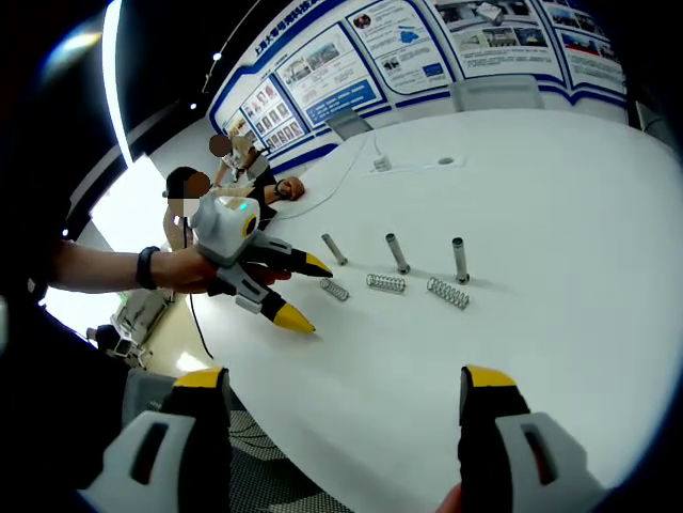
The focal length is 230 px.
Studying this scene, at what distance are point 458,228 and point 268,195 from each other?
0.723 metres

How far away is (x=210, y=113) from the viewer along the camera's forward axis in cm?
315.9

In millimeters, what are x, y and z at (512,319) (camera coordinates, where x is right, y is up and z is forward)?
(159, -51, 167)

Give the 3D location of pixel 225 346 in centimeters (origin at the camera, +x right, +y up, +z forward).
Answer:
(-21.5, -14.6, 34.3)

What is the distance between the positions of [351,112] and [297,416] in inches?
91.34

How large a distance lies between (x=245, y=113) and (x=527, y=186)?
3.974 meters

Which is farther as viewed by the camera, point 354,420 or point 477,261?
point 477,261

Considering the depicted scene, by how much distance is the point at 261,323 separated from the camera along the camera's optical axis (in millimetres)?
343

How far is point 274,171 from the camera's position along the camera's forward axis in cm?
364.0

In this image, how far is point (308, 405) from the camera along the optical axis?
0.672 feet

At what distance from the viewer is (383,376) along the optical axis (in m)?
0.196

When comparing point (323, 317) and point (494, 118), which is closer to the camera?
point (323, 317)

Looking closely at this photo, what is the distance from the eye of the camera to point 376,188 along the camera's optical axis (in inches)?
19.20

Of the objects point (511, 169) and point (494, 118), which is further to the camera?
point (494, 118)

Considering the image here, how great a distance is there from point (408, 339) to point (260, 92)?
355.4 cm

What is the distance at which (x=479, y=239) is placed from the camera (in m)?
0.252

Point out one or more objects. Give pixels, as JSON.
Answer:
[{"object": "ceiling light strip", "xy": [112, 65]}]

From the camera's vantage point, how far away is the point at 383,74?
1.551 meters
